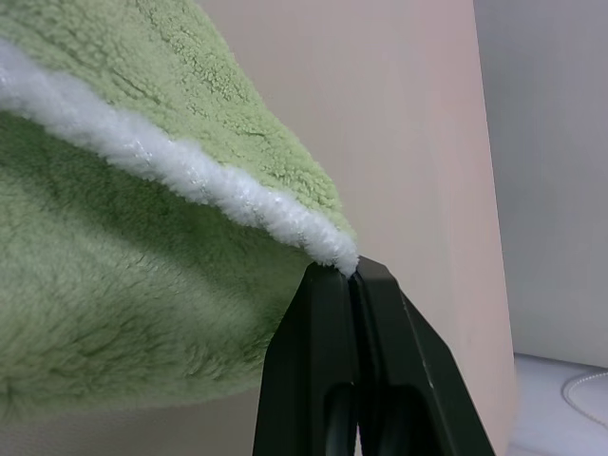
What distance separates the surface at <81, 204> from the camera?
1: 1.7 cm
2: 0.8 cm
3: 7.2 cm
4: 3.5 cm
3

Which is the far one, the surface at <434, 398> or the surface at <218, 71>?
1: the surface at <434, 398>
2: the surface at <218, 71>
2

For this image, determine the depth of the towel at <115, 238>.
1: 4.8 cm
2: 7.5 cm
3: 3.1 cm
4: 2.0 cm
2

